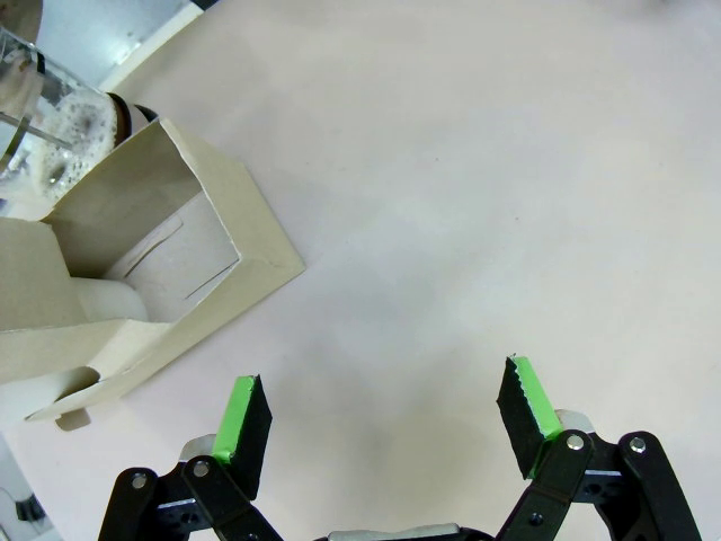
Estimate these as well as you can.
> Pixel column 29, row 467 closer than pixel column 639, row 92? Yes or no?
No
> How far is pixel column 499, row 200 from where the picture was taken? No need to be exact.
233 millimetres
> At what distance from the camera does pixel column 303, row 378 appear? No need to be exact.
243 millimetres
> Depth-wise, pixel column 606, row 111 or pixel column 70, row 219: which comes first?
Pixel column 70, row 219
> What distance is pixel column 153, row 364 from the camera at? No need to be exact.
223 millimetres
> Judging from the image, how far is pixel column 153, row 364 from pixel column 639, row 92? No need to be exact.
373 millimetres
